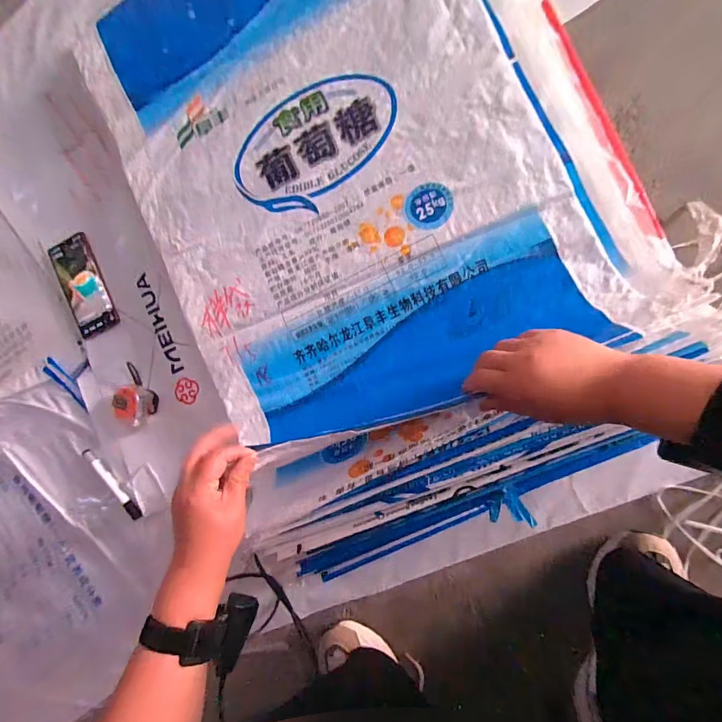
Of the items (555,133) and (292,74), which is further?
(292,74)

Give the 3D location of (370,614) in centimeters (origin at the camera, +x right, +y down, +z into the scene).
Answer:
(1.6, 38.5, 54.7)

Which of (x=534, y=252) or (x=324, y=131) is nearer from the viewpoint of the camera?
(x=534, y=252)

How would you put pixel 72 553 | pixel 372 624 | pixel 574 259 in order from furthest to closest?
pixel 72 553
pixel 372 624
pixel 574 259

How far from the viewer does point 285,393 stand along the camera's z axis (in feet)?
1.777

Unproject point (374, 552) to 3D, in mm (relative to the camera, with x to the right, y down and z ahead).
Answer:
(17, 246, 468)

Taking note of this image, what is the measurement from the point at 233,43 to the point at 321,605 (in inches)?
32.68

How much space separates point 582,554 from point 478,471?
234mm

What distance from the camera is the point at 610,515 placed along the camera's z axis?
48.9cm

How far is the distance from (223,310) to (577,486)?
21.73 inches

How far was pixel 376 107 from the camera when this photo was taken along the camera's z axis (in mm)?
536

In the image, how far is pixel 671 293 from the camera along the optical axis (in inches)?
16.70

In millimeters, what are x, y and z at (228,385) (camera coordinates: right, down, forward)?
(-191, 40, 556)

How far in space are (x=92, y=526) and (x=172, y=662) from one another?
0.420 meters

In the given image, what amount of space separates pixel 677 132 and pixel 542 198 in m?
0.220

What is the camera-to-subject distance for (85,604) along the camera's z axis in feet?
2.063

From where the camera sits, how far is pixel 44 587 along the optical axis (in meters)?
0.639

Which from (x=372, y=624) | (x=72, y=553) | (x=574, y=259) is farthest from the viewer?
(x=72, y=553)

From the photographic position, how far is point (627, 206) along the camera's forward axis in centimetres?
48.9

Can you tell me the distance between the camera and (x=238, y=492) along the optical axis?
0.401 metres

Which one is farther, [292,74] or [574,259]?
[292,74]

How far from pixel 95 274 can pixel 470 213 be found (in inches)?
23.72

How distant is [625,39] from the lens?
1.769 feet
